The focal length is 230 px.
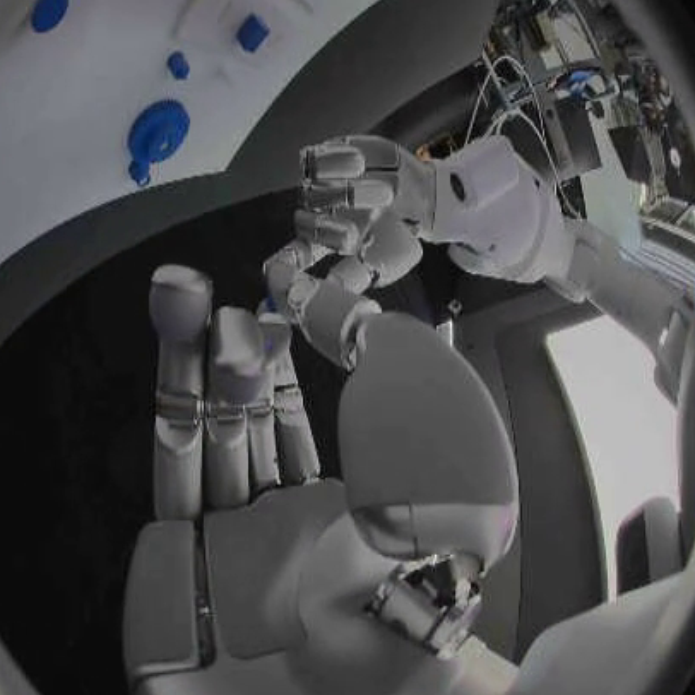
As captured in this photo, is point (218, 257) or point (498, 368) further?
point (498, 368)

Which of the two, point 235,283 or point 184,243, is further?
point 235,283

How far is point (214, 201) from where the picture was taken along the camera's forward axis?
1.187 ft

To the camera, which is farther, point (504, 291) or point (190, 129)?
point (504, 291)

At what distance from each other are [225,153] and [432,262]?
3012 mm

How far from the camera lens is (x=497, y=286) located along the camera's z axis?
2.633 m

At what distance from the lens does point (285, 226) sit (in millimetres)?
1066

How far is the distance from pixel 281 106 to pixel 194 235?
1.913 feet

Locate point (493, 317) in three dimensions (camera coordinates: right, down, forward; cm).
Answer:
(186.6, -30.1, 263.7)

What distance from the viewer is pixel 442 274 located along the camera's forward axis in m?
2.907

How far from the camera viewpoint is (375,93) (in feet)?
1.193

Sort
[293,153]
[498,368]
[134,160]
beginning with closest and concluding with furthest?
[134,160] → [293,153] → [498,368]

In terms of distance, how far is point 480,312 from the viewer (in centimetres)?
283.9

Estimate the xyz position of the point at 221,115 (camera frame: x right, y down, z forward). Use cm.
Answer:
(-13.3, -20.9, 18.2)

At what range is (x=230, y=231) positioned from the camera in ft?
2.559

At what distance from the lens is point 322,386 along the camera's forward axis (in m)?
1.146

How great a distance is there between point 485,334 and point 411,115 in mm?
2138

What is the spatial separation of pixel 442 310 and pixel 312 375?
101.52 inches

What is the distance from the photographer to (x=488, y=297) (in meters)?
2.750

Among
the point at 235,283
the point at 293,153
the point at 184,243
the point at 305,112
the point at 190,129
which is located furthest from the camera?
the point at 235,283

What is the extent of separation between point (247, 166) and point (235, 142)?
0.097 meters

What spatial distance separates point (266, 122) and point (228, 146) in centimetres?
6.3

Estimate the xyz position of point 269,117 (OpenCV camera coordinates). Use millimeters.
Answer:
(-103, -263, 254)
